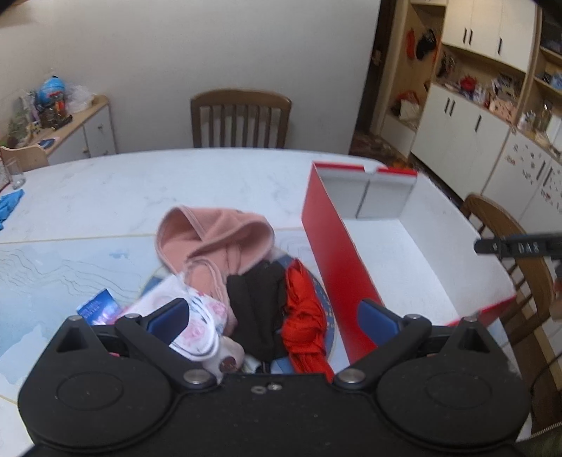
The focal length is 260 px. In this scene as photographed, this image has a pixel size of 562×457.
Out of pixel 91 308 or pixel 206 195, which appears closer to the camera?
pixel 91 308

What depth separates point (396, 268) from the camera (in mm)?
366

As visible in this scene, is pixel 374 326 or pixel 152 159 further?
pixel 152 159

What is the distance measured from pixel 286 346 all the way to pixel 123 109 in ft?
4.122

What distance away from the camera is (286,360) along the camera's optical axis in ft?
0.842

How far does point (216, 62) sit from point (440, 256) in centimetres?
111.8

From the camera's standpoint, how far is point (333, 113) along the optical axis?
120.5 cm

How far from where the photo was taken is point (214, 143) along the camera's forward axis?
1138 millimetres

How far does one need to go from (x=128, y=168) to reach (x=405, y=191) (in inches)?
22.37

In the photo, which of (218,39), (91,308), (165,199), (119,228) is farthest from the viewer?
(218,39)

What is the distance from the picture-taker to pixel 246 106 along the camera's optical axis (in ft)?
3.450

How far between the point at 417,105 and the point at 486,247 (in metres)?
2.810

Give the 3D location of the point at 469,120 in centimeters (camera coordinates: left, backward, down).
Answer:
(-153.6, -149.3, -95.3)

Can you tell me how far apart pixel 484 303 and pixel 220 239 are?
0.348 metres

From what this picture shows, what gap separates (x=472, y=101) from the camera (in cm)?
144.1

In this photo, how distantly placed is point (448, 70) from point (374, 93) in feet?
3.344

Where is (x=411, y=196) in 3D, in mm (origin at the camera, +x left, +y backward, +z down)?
(-239, -416, -78)

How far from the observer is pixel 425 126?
2.030 m

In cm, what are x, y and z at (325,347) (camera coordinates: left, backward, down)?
(-5.3, -26.7, 11.7)

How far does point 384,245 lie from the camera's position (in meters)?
0.401

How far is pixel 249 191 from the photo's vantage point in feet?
1.562

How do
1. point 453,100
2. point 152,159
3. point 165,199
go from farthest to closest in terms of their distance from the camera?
point 453,100 > point 152,159 > point 165,199

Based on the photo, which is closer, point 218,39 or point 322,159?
point 322,159
